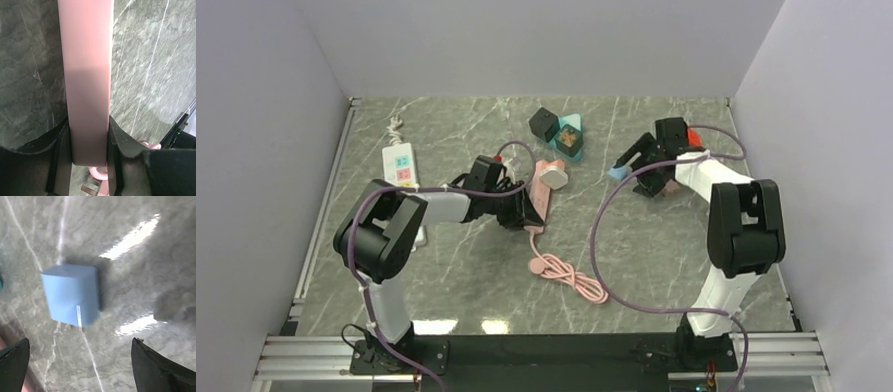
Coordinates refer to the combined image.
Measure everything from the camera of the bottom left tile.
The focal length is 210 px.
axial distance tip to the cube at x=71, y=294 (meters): 0.031
